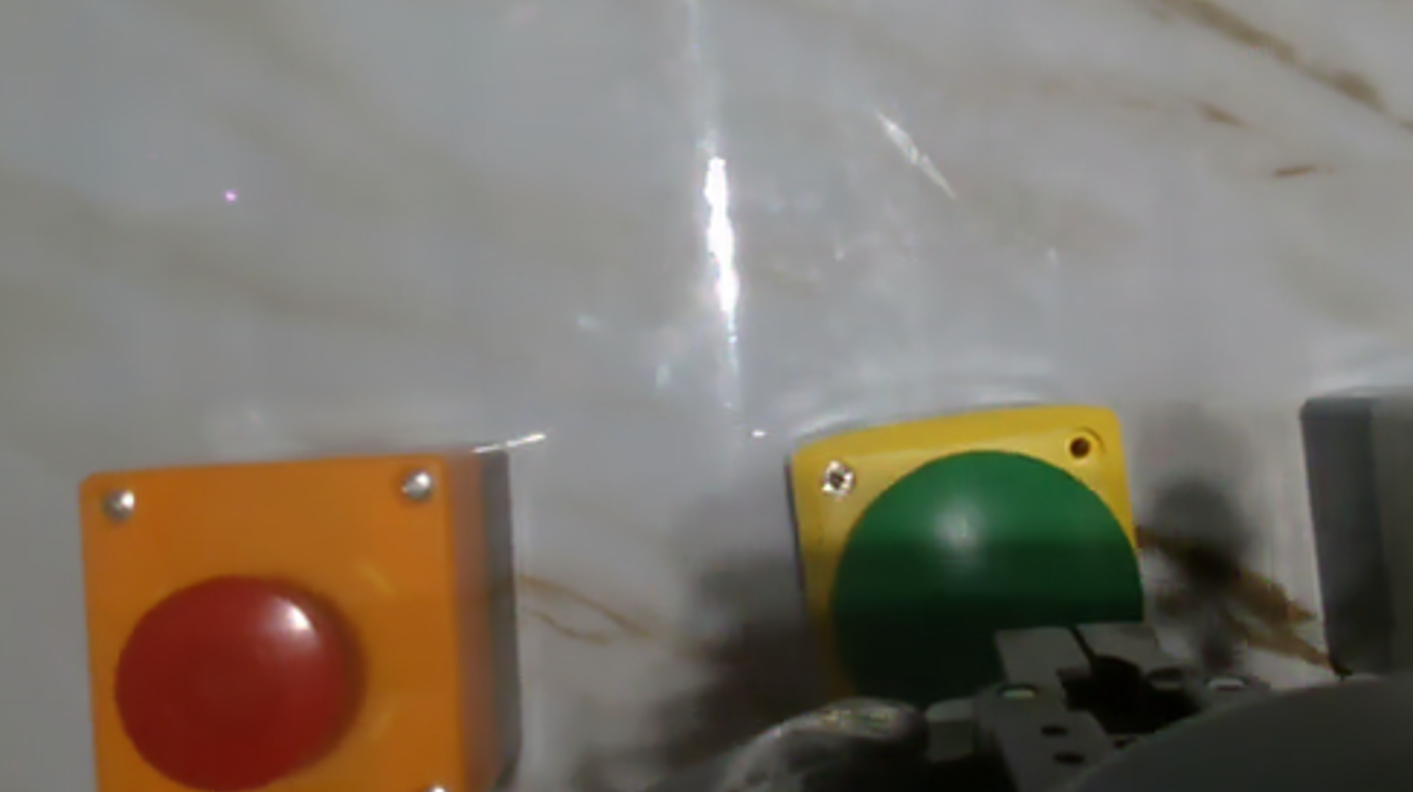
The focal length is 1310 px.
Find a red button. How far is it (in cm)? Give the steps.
Position in the image: (239, 657)
Edge pixels: (237, 578), (237, 790)
Apparent span = 790 - 578 = 212 px
True span ≈ 3.9 cm
Distance = focal length * true span / apparent span = 1310 * 3.9 / 212 = 24.1 cm
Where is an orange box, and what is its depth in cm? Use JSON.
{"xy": [361, 526], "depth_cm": 26.5}
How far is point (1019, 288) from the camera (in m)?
0.343
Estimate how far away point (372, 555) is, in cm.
26.5
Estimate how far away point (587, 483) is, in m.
0.333
